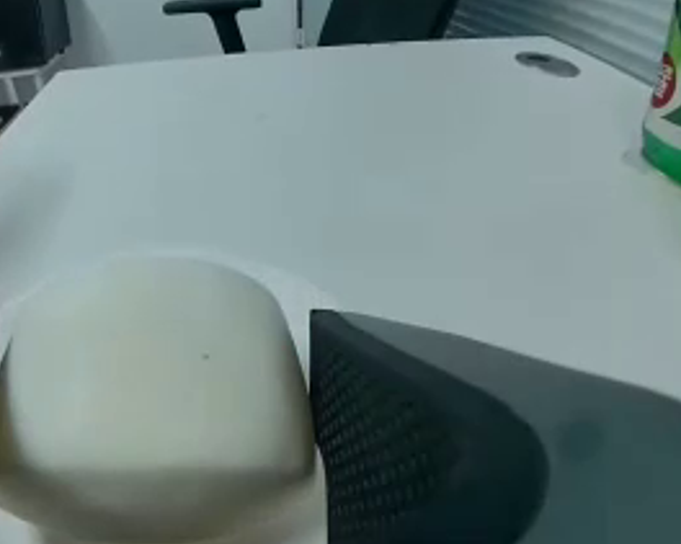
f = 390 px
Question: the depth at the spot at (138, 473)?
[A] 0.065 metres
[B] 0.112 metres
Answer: [A] 0.065 metres

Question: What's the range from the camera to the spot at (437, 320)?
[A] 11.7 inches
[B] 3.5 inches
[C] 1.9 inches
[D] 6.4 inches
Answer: [D] 6.4 inches

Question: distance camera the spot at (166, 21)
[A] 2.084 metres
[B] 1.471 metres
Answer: [B] 1.471 metres

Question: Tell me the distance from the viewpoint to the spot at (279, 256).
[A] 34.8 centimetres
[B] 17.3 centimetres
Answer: [B] 17.3 centimetres

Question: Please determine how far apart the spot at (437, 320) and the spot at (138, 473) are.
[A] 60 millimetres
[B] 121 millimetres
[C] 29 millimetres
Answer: [B] 121 millimetres

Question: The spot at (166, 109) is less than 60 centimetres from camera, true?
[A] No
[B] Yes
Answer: [B] Yes

